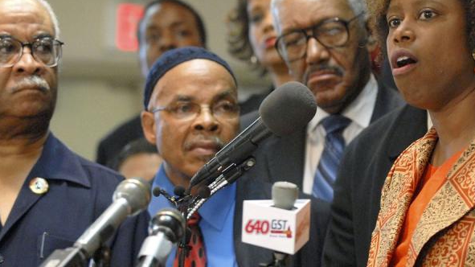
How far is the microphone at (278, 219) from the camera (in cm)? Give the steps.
Opposite edges: (279, 181), (279, 253)
Physical size across the line of sight ≈ 15.7 cm
Size in the image = 253 - 181 = 72 px
Focal length ≈ 2400 px
Distance = focal length · physical size / size in the image = 2400 · 15.7 / 72 = 523.3 cm
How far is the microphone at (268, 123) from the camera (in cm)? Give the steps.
Opposite edges: (189, 189), (309, 89)
Physical size across the line of sight ≈ 37.6 cm
Size in the image = √((309 - 189)² + (189 - 89)²) = 156 px
Distance = focal length · physical size / size in the image = 2400 · 37.6 / 156 = 578.5 cm
